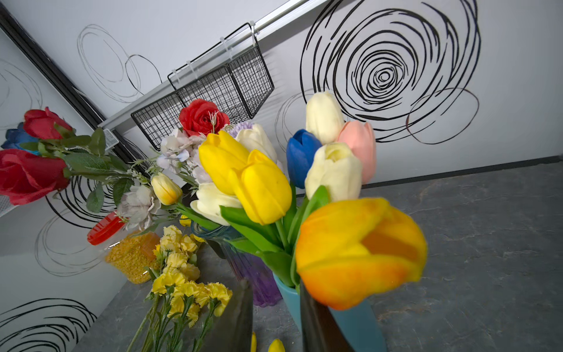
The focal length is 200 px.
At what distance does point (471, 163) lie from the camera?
451 mm

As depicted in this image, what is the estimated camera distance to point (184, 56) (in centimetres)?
50.3

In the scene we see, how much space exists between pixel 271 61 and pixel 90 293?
861mm

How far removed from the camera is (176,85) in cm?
51.0

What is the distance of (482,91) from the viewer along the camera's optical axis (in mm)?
379

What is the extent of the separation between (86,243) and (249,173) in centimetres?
83.5

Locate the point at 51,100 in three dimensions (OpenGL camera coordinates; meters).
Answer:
(-0.717, 0.222, -0.628)

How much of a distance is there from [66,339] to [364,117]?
1012 millimetres

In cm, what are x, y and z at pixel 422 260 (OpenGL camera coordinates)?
(5.4, -2.9, -7.1)

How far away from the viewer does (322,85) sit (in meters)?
0.459

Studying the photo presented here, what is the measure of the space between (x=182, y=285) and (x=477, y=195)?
62.3 cm

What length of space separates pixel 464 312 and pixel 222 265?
1.590 ft

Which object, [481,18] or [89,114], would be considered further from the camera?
[89,114]

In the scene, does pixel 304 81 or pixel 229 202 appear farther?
pixel 304 81

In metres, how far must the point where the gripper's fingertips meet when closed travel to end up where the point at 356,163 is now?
0.075

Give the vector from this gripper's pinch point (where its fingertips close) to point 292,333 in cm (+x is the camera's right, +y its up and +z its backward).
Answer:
(2.9, -20.7, -24.7)

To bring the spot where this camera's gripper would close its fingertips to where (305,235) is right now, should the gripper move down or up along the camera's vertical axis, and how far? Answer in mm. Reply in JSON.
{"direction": "up", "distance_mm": 27}

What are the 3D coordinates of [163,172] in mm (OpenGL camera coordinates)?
(-184, 4, -322)

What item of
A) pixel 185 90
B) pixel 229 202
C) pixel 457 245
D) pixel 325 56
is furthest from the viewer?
pixel 185 90

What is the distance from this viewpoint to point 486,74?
0.363 m

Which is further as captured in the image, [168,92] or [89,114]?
[89,114]

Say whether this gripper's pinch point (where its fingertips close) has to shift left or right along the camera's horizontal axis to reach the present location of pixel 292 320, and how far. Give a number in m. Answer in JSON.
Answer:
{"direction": "right", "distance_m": 0.030}

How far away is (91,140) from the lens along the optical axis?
36.5cm

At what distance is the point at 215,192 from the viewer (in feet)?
0.521

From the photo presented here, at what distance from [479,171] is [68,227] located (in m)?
1.136

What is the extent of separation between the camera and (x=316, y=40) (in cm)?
41.1

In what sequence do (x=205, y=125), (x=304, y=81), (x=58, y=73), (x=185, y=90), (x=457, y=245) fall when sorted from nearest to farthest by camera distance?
(x=205, y=125) < (x=457, y=245) < (x=304, y=81) < (x=185, y=90) < (x=58, y=73)
